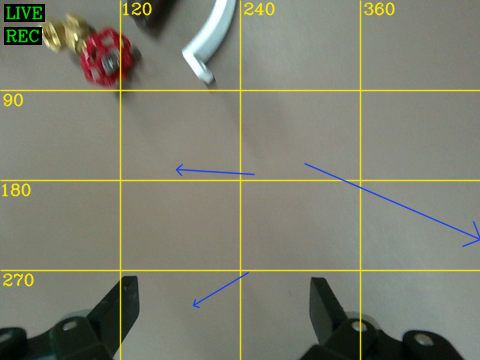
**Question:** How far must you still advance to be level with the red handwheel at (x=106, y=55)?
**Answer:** 97 mm

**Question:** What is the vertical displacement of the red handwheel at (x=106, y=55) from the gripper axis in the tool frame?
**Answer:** Up: 163 mm

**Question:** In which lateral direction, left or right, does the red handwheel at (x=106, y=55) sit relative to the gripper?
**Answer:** Left

